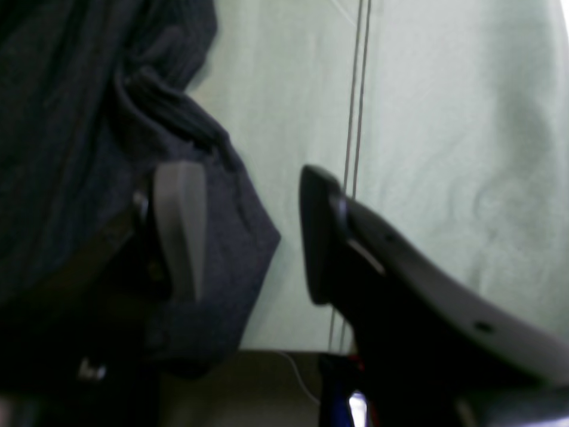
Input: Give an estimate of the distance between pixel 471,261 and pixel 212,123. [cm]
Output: I get 20.9 centimeters.
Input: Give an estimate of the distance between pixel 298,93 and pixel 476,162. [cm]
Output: I get 14.2 centimeters.
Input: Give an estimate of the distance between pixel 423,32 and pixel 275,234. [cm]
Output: I get 19.8 centimeters.
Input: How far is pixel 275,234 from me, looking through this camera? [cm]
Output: Its depth is about 22.7 centimeters.
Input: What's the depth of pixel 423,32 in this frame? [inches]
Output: Pixel 423,32 sits about 10.5 inches away.
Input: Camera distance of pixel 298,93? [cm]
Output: The camera is 24.4 centimeters from pixel 298,93.
